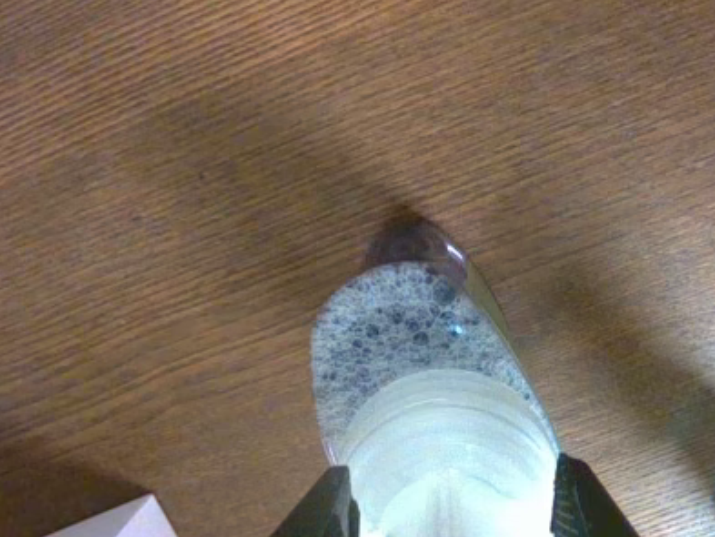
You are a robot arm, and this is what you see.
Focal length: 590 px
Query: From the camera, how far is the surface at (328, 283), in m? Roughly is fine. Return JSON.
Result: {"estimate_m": 0.23}
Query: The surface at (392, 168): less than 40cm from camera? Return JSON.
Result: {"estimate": true}
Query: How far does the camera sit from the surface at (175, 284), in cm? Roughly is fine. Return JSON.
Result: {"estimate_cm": 23}
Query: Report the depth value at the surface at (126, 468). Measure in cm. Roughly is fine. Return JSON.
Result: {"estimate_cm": 25}
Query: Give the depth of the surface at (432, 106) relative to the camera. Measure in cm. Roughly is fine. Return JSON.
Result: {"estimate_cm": 21}
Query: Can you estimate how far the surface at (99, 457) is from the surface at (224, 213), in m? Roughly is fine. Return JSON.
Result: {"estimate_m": 0.11}
